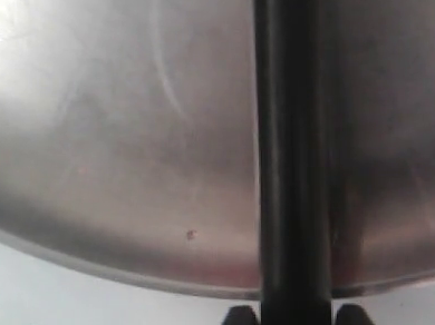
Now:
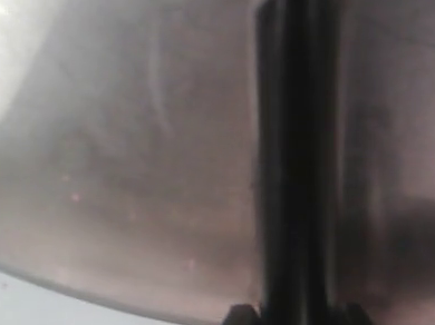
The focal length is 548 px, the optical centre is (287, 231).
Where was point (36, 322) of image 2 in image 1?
[6, 322]
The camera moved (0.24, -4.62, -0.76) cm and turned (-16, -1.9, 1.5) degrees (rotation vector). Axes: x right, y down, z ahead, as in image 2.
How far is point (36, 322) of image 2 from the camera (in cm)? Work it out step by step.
Same point in image 1: (6, 322)
Lens distortion: small
Without the rotation = (6, 322) rotated by (16, 1.9, -1.5) degrees = (31, 175)
Shift in y = 175 - 322 = -147 px
Pixels from centre = 175 - 231 = -56 px
Depth = (focal length * move down - pixels from centre * move ahead) / shift = (548 * (-4.62) - (-56) * (-0.76)) / (-147) = (-2531.76 - 42.56) / (-147) = -2574.32 / (-147) = 17.5 cm
